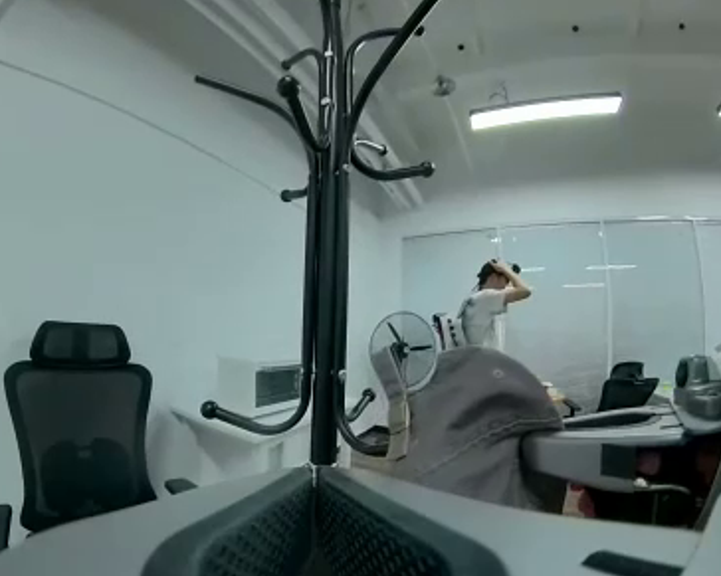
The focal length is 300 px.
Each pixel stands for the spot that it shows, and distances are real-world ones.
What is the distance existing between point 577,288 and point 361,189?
9.122 feet

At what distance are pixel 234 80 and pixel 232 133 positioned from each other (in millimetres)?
479

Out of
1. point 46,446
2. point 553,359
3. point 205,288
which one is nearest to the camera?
point 46,446

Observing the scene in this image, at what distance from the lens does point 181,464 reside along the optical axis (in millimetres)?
1294

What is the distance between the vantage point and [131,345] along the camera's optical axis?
1150 millimetres

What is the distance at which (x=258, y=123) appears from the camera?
6.896 feet

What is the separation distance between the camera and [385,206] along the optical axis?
434.7 centimetres

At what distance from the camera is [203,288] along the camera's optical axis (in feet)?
5.16

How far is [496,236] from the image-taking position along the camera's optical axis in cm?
365.4

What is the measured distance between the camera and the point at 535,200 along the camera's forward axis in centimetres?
353.3

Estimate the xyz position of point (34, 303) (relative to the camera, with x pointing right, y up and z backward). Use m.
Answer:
(-1.259, -0.023, -0.771)

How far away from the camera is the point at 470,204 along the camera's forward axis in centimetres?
387.3

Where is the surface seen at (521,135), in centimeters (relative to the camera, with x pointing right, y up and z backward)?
(217.1, 204.3, -369.5)

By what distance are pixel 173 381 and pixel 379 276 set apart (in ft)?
9.74

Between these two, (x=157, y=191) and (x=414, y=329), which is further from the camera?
(x=414, y=329)

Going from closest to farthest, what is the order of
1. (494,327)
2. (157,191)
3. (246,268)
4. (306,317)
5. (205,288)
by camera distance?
(306,317), (157,191), (205,288), (246,268), (494,327)

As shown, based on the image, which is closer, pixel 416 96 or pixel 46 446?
pixel 46 446

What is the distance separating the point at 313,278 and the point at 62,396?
43.32 inches

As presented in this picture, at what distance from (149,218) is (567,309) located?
3.92m

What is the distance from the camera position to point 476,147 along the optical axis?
395.7 cm

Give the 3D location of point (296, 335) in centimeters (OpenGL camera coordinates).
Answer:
(-51.3, -37.9, -233.9)

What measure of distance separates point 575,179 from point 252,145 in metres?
3.70

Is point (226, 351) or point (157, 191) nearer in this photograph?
point (157, 191)
